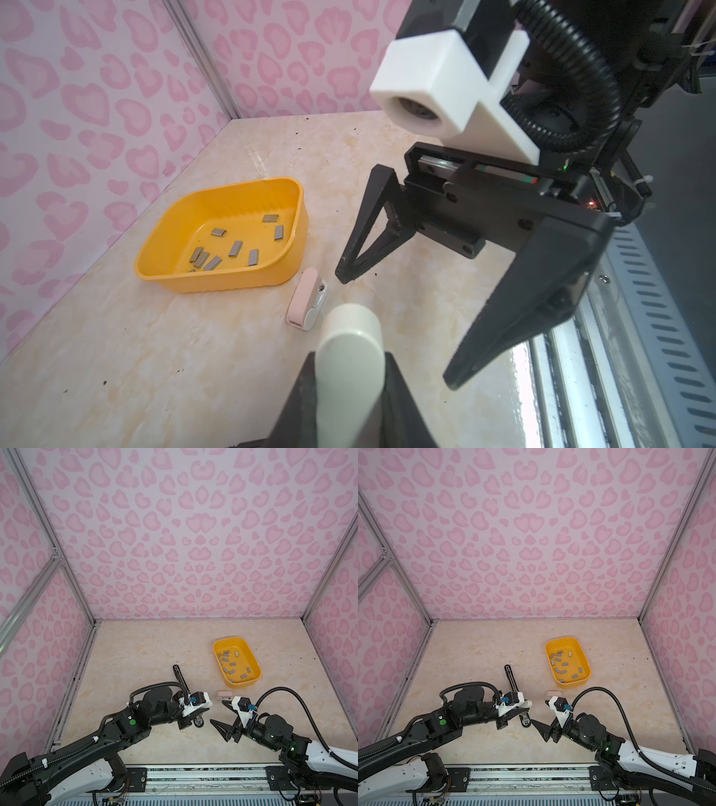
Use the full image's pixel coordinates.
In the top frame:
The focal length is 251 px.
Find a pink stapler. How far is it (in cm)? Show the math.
Location: (304, 301)
Endpoints: (293, 292), (323, 305)
Span in pixels = √((323 - 293)² + (305 - 292)²) = 33 px
Physical span ≈ 4.2 cm
Distance from the camera = focal length · physical span / span in pixels = 251 · 4.2 / 33 = 31.9 cm
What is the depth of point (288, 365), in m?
0.290
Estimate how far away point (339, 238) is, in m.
0.392
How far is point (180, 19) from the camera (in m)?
0.612
